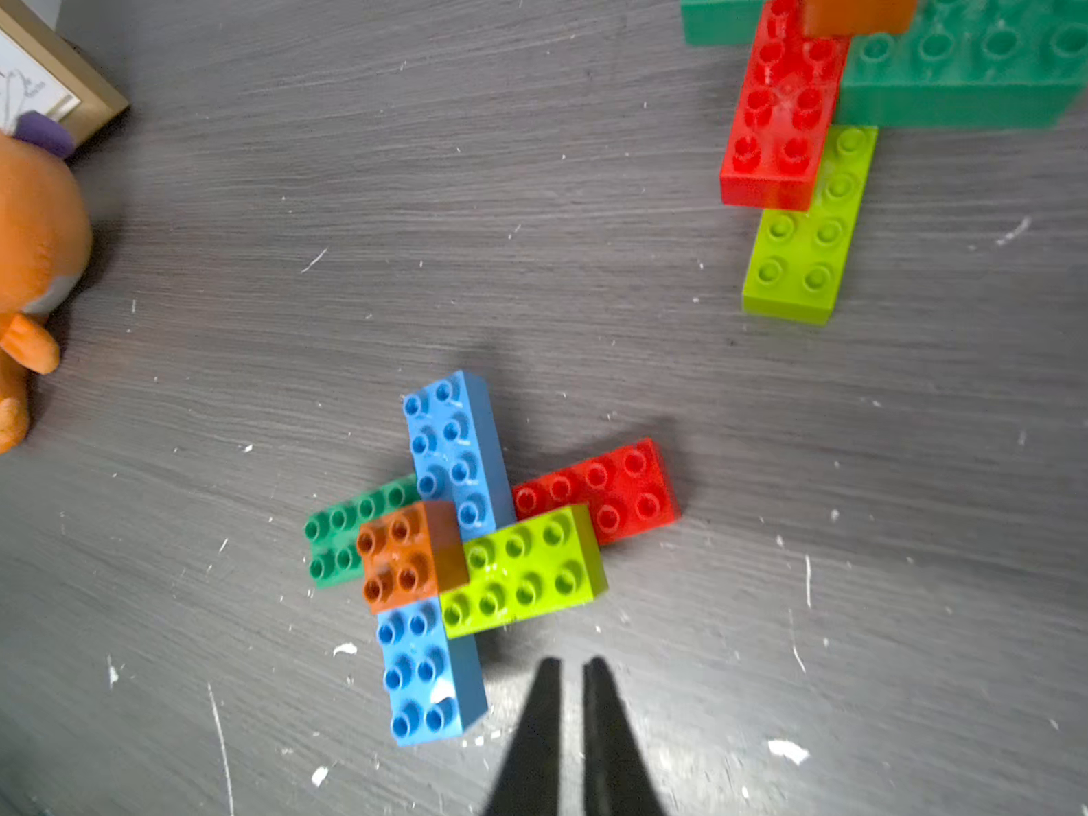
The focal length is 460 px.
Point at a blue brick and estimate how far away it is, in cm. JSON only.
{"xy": [450, 418], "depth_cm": 19.2}
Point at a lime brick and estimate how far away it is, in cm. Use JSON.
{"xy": [803, 241], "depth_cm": 16.8}
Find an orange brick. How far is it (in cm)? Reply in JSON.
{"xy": [409, 544], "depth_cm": 17.2}
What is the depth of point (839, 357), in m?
0.177
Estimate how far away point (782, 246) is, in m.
0.170
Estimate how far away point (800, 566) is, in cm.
17.2
